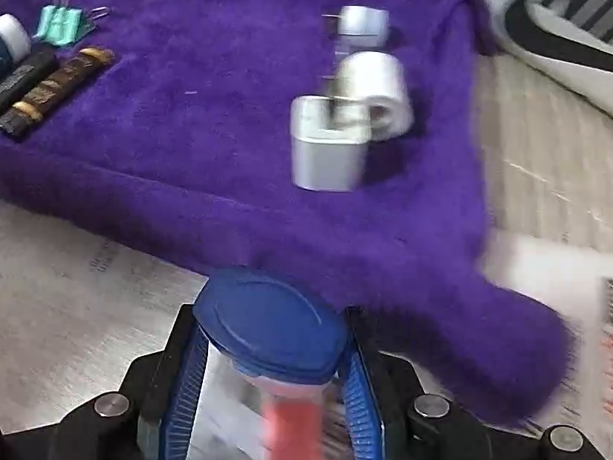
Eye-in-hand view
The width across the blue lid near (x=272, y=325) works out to 2.3 centimeters.
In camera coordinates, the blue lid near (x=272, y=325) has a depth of 10.0 centimeters.
